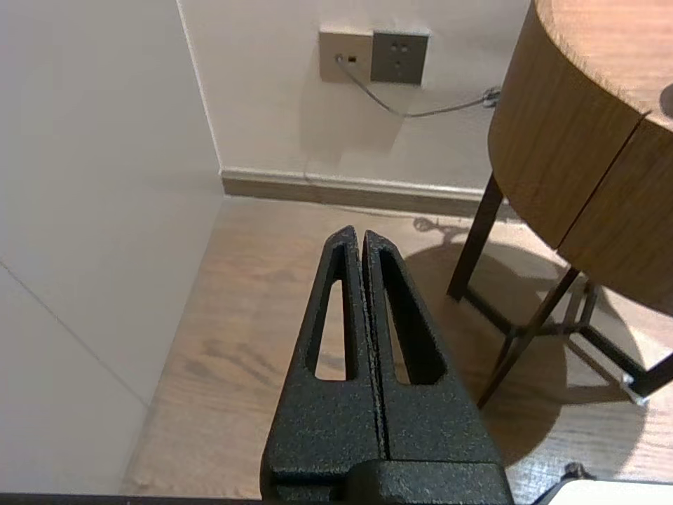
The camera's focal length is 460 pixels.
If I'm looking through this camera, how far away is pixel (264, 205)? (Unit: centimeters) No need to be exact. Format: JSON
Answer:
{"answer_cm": 100}
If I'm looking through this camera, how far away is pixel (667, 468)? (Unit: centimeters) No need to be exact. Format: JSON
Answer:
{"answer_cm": 72}
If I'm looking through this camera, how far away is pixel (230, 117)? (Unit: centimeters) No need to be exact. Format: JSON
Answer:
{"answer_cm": 87}
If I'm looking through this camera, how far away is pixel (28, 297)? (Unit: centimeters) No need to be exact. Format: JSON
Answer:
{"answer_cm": 45}
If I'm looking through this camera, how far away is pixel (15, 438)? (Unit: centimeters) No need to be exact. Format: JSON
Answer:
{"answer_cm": 45}
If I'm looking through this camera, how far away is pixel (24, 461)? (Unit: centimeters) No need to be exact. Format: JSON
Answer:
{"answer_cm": 46}
